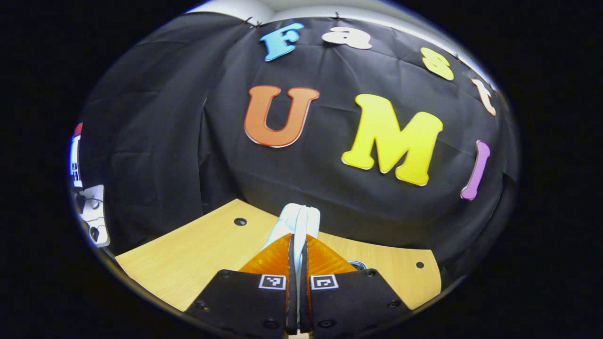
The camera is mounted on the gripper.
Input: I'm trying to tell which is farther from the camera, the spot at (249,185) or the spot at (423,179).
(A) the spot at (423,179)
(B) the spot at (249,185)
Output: B
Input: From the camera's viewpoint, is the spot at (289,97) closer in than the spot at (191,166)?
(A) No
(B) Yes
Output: B
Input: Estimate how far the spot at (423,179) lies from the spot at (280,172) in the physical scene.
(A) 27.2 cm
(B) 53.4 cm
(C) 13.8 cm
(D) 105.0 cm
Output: B
